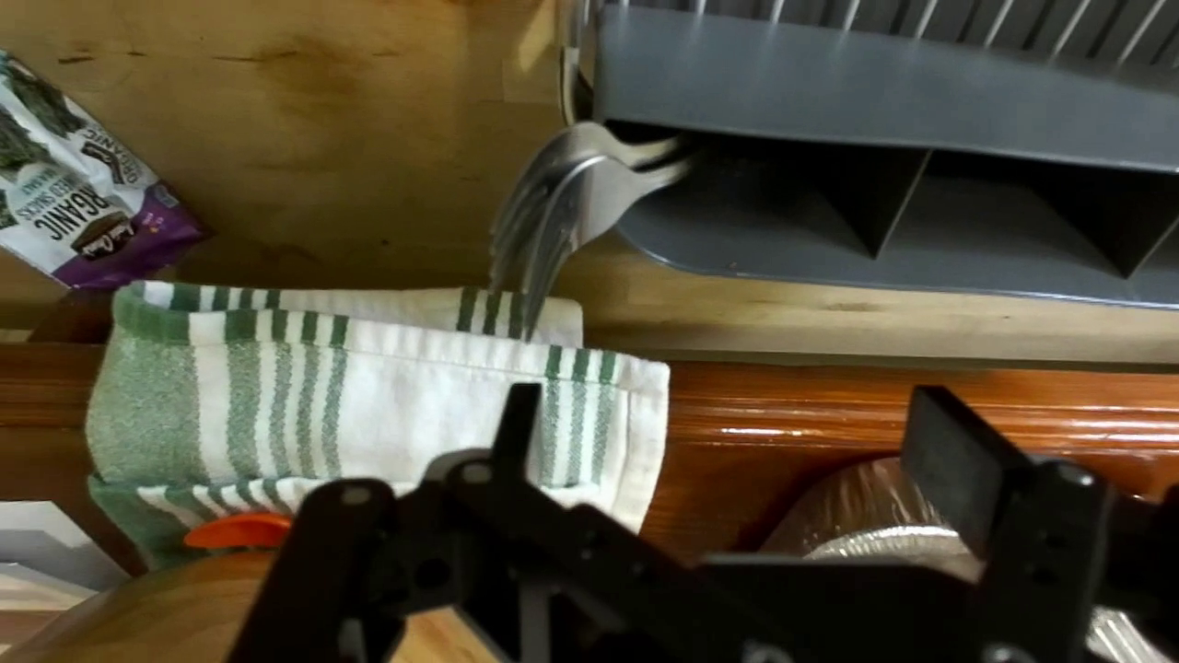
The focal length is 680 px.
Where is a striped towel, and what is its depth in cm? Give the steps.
Location: (414, 395)
Opposite edges: (87, 422), (664, 436)
Size in the image = sqrt((664 - 87)**2 + (436 - 422)**2) = 577 px
Actual size ~ 23.6 cm
Depth = focal length * actual size / size in the image = 680 * 23.6 / 577 = 27.8 cm
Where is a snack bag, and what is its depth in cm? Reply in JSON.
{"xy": [83, 185], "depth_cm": 34.1}
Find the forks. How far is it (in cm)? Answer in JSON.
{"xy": [585, 180], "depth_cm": 18.7}
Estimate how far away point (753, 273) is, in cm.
22.5
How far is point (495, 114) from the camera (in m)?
0.35
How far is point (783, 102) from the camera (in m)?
0.21
